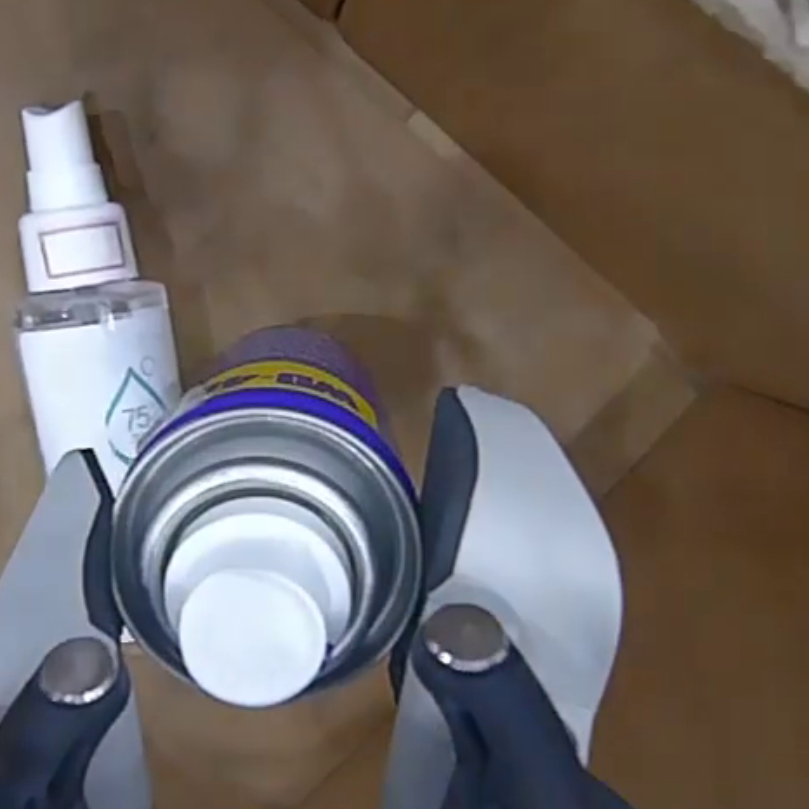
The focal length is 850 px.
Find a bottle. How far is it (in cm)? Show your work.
Pixel: (94, 341)
Endpoints: (18, 306), (161, 285)
Apparent size = √((161 − 18)² + (306 − 285)²) = 145 px
Actual size ≈ 3.5 cm
Depth = focal length × actual size ÷ apparent size = 850 × 3.5 ÷ 145 = 20.5 cm
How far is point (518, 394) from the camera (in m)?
0.244
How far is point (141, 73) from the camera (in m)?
0.220
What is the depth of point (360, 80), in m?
0.222
